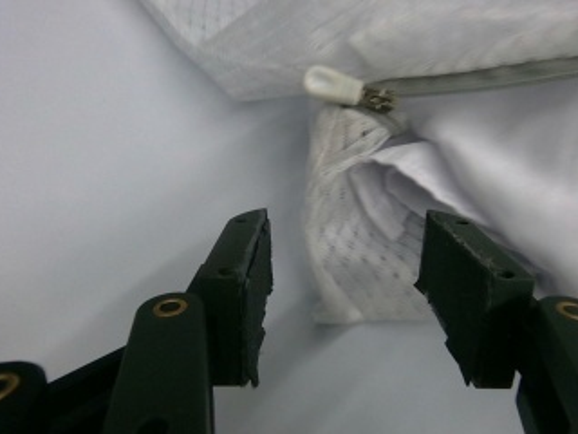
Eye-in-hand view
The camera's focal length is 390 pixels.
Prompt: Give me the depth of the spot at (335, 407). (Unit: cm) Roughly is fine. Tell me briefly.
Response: Relative to the camera, the spot at (335, 407) sits at a depth of 13 centimetres.

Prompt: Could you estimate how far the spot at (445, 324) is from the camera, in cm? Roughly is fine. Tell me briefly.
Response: From the viewpoint of this photo, the spot at (445, 324) is 9 centimetres away.

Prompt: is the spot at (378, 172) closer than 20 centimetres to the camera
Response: Yes.

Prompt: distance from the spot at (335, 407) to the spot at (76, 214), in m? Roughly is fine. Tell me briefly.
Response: As the crow flies, the spot at (335, 407) to the spot at (76, 214) is 0.12 metres.

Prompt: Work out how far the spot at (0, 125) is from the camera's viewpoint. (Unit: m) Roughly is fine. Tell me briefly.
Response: The spot at (0, 125) lies at roughly 0.17 metres from the camera.

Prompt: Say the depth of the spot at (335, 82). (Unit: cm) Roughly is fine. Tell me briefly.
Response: The spot at (335, 82) appears at a camera distance of 12 centimetres.

